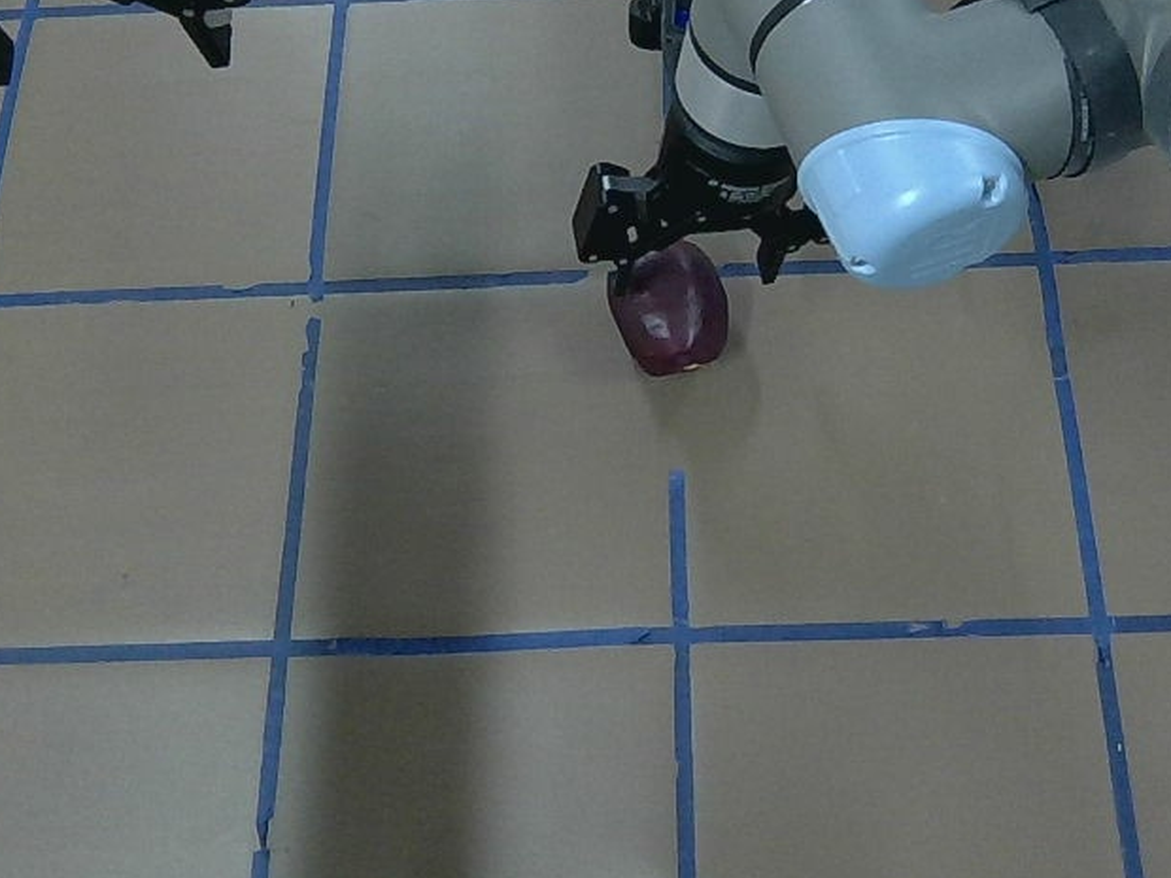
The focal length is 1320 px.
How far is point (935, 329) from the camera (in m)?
0.861
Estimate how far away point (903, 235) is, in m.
0.484
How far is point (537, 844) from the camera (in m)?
0.743
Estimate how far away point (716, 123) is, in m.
0.624
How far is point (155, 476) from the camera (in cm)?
84.1
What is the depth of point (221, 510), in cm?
83.4
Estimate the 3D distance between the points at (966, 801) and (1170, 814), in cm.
11.2
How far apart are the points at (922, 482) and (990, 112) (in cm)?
38.0
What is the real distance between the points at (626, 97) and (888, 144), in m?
0.484
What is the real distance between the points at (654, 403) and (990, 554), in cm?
22.6
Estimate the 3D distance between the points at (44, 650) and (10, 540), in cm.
7.6
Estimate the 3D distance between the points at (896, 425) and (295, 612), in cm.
38.8
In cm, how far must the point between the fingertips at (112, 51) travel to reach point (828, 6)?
29.4
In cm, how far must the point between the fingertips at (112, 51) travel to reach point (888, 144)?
32.0
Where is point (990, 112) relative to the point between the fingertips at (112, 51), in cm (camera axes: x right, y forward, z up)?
34.9, -5.7, -3.3
